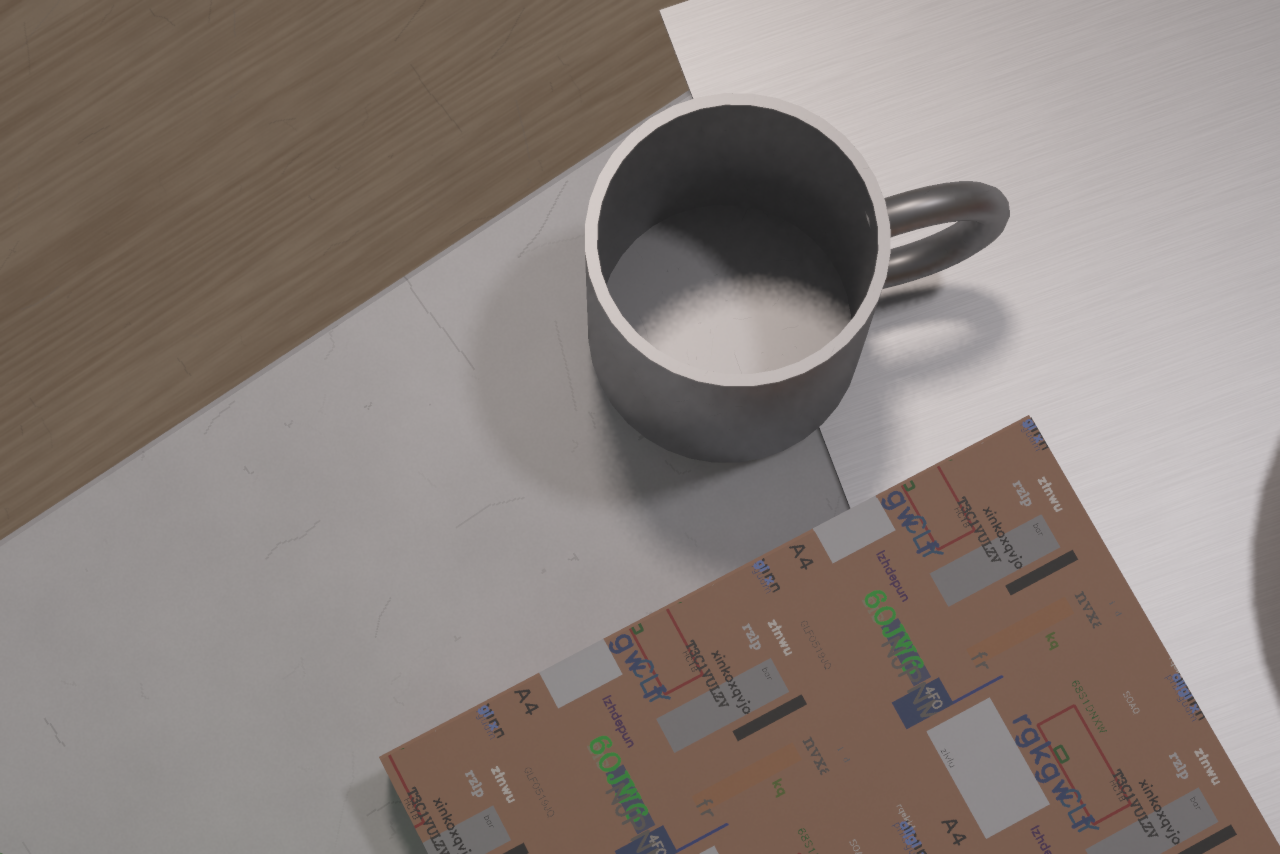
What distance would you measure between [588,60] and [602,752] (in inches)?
30.39

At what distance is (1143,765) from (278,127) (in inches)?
32.02

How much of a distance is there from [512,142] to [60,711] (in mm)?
722

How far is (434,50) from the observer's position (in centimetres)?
143.9

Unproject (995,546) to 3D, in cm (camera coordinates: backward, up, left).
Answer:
(-72.8, -3.1, -9.2)

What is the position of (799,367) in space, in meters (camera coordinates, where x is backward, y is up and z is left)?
(-0.680, 0.014, -0.038)

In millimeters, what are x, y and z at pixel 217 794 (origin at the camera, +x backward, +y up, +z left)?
(-742, -96, 111)

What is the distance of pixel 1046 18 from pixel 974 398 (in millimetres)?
112

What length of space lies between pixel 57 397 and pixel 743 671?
749 millimetres

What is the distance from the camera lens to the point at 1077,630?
723 millimetres

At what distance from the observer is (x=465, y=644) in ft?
2.465

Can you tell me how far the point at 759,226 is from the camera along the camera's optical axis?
772mm

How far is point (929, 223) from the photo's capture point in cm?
70.2

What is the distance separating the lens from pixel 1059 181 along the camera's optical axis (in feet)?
2.560

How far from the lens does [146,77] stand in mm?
1435

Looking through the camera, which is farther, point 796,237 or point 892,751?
point 796,237

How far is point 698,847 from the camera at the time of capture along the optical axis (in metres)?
0.710

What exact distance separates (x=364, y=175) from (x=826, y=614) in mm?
745

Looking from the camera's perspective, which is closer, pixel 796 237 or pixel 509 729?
pixel 509 729

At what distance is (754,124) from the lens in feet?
2.322
